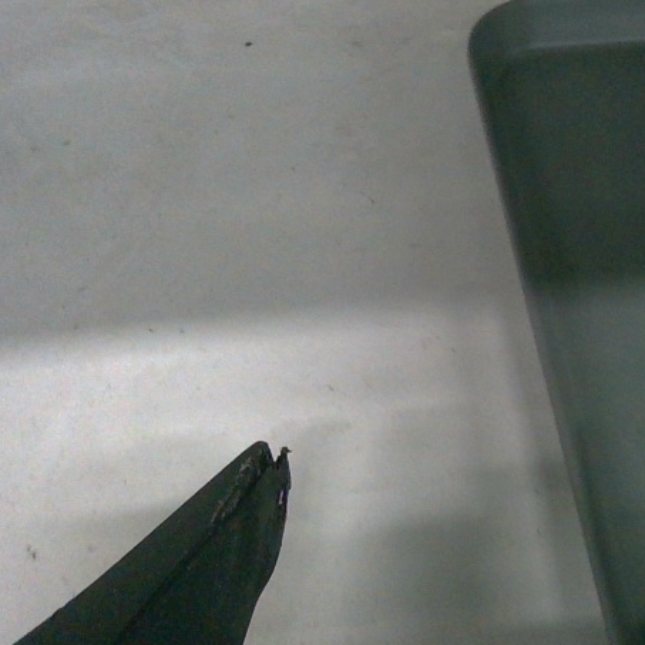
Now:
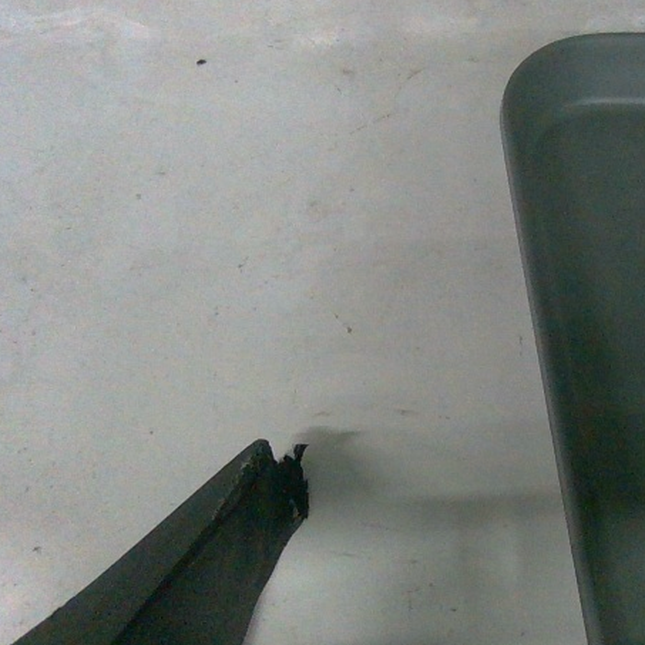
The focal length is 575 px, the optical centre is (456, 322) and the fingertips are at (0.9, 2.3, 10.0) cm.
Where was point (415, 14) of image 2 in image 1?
[403, 0]
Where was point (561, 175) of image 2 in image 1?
[520, 106]
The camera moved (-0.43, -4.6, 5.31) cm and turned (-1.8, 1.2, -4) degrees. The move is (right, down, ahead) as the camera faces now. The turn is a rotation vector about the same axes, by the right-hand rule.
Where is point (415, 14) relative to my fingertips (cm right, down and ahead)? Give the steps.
Same point in image 1: (403, 0)
Lens distortion: small
Without the rotation = (403, 0) rotated by (1.8, -1.2, 4) degrees = (413, -28)
Shift in y = -28 − 14 = -42 px
Pixels from centre = -28 − 322 = -350 px
Depth = (focal length × move down − pixels from centre × move ahead) ÷ shift = (575 × (-4.6) − (-350) × 5.31) ÷ (-42) = (-2645 − (-1858.5)) ÷ (-42) = -786.5 ÷ (-42) = 18.7 cm
Right of the camera = (x − centre x) × depth ÷ focal length = (415 − 456) × 18.7 ÷ 575 = -1.3 cm
Down from the camera = (y − centre y) × depth ÷ focal length = (14 − 322) × 18.7 ÷ 575 = -10.0 cm
From the fingertips = (right, down, depth) − fingertips = (-1.3, -10.0, 18.7) − (0.9, 2.3, 10.0) = (-2.2, -12.3, 8.7) cm
Between the fingers? no
